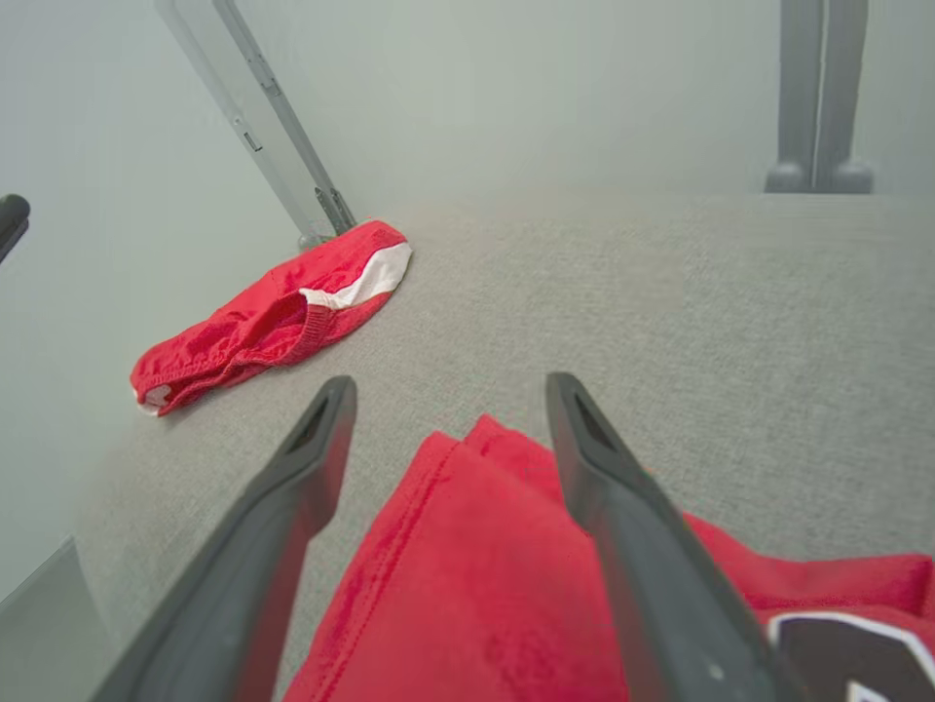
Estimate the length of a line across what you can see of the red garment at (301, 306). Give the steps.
Actual span ≈ 27.6 cm
Endpoints: (135, 398), (410, 247)
Span in pixels = √((410 - 135)² + (398 - 247)²) = 314 px
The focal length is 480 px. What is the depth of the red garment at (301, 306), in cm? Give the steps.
Distance from the camera = focal length · actual span / span in pixels = 480 · 27.6 / 314 = 42.2 cm
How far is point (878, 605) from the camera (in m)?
0.130
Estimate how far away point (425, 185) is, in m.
1.020
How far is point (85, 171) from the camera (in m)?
0.762
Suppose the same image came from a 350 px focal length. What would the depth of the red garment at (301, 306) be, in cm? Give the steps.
Distance from the camera = focal length · actual span / span in pixels = 350 · 27.6 / 314 = 30.8 cm
